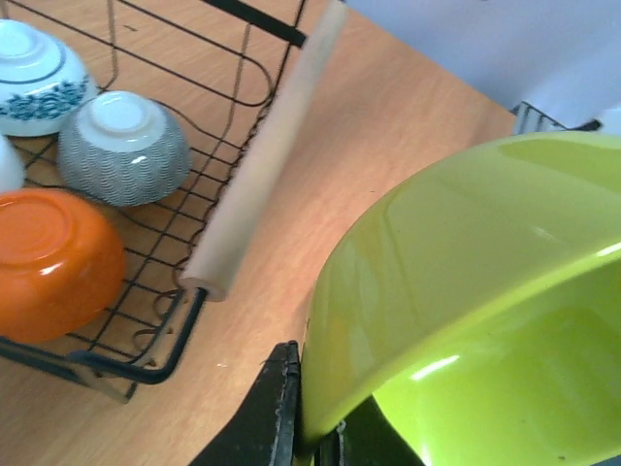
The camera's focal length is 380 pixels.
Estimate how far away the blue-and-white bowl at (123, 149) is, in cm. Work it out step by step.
Physical span ~ 9.8 cm
Opposite edges: (103, 200), (148, 99)
Apparent span = sqrt((148 - 103)**2 + (200 - 99)**2) = 111 px
Depth = focal length * physical span / apparent span = 380 * 9.8 / 111 = 33.5 cm
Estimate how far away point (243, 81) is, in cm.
50.7
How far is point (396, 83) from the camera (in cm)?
61.9
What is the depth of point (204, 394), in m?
0.295
